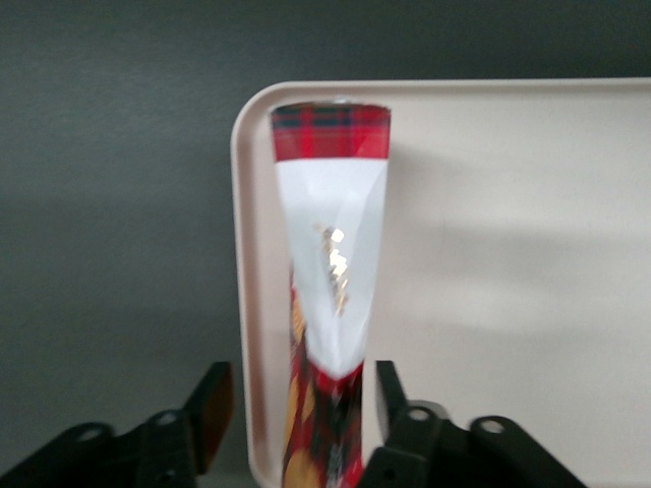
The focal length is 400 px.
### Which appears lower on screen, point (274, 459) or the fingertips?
Point (274, 459).

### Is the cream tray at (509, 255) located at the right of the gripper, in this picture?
Yes.

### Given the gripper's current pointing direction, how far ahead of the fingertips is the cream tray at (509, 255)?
8.2 cm.

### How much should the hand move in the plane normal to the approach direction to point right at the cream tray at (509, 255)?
Right by 12.2 cm, then up by 3.5 cm.

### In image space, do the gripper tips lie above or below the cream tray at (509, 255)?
Below.

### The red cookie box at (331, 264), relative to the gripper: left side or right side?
Right.

